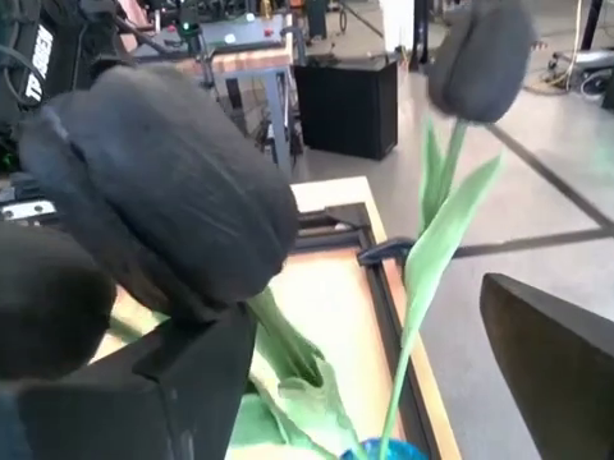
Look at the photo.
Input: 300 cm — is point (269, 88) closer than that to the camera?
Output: Yes.
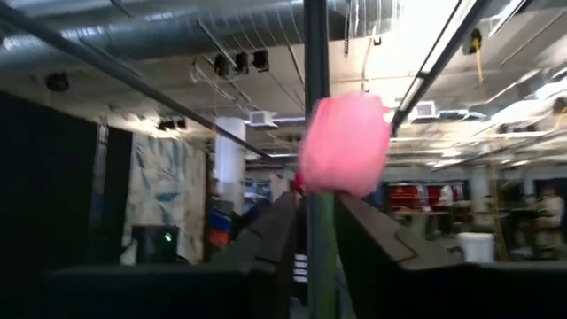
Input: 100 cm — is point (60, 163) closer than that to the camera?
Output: No.
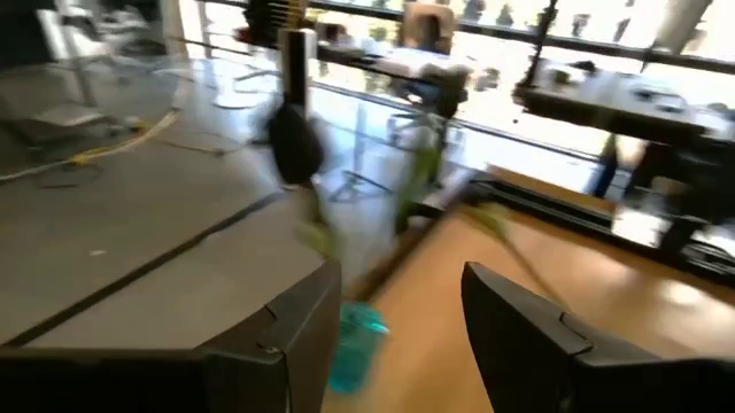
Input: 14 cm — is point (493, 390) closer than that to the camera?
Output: Yes.
